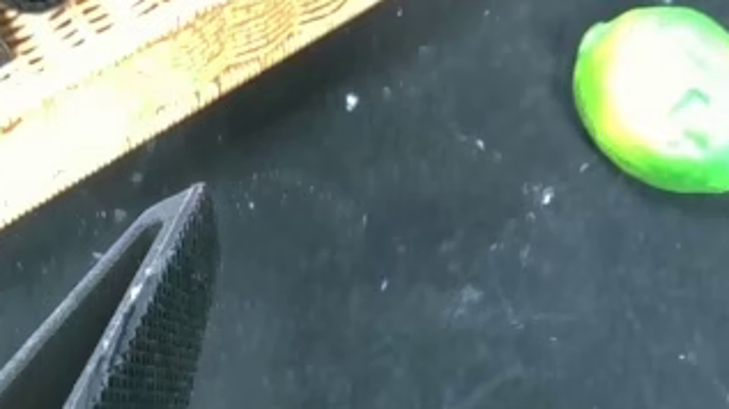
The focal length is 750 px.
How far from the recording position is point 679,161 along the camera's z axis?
0.272 meters

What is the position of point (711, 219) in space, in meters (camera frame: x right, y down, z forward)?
(0.150, 0.006, 0.308)

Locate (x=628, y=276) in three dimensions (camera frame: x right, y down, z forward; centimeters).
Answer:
(11.0, 3.0, 29.8)

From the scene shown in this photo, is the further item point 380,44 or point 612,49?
point 380,44

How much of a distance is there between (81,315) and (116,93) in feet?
0.614

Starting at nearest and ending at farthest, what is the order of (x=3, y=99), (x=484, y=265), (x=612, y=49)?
1. (x=3, y=99)
2. (x=612, y=49)
3. (x=484, y=265)

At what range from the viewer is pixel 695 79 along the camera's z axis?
0.866 ft

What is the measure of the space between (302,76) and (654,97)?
0.143 metres

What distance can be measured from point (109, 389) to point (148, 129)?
0.227m

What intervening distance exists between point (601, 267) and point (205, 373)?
0.161m

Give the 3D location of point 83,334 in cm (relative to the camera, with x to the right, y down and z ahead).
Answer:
(-3.3, 1.6, 9.2)

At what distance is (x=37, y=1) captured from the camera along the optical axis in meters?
0.297

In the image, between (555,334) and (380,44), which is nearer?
(555,334)

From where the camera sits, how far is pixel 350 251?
0.969ft

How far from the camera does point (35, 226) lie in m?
0.291

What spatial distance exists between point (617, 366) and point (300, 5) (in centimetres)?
19.0

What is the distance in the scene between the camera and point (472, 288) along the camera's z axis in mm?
293

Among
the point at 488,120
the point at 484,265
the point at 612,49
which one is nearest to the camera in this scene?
the point at 612,49

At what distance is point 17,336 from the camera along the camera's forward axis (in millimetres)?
279

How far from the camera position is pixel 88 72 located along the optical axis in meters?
0.242

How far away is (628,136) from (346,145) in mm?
113

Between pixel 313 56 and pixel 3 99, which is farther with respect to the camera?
pixel 313 56

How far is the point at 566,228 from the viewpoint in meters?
0.303
